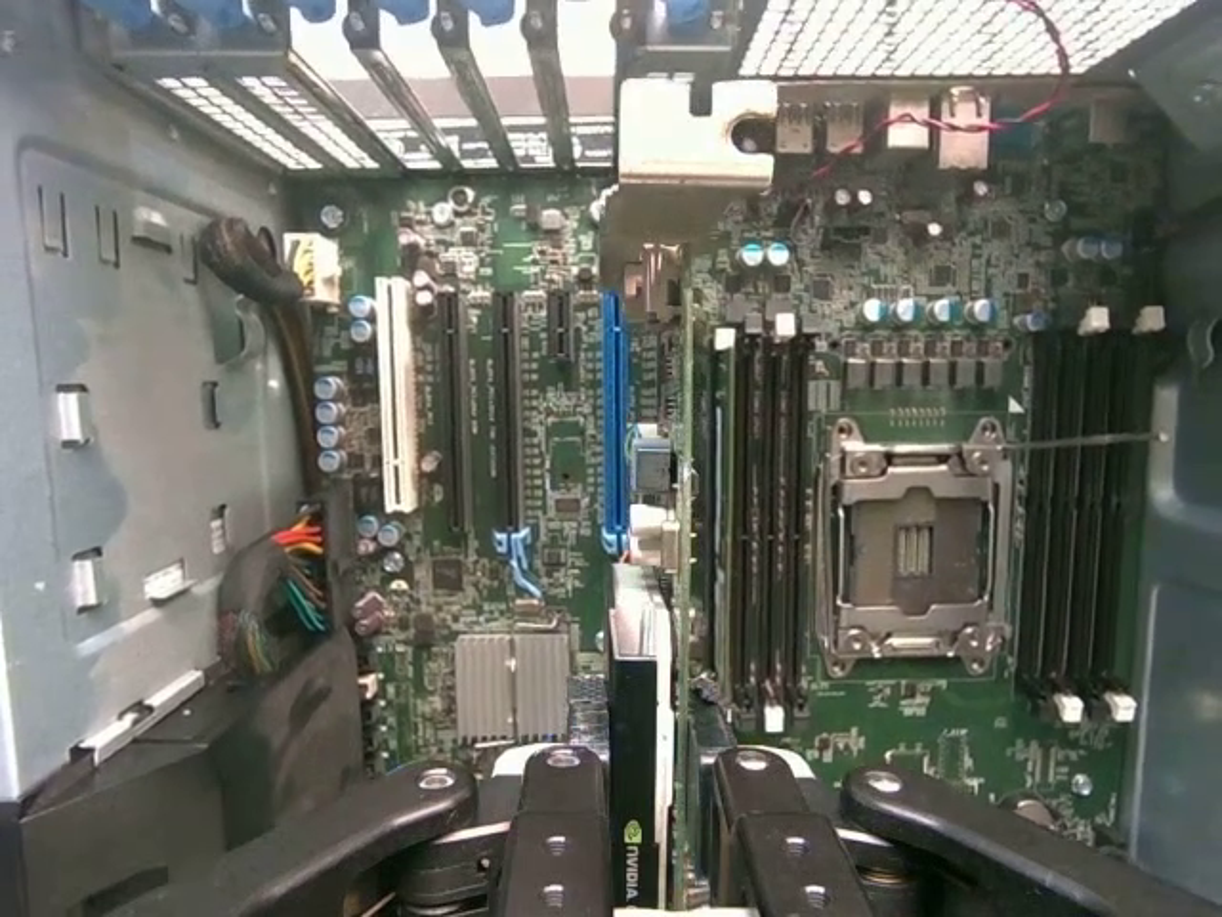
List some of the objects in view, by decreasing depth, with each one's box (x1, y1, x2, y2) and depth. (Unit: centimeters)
- green motherboard: [298, 111, 1161, 841]; 28.7 cm
- colorful wire bundle: [273, 516, 328, 632]; 25.8 cm
- colorful wire bundle: [237, 611, 277, 674]; 22.7 cm

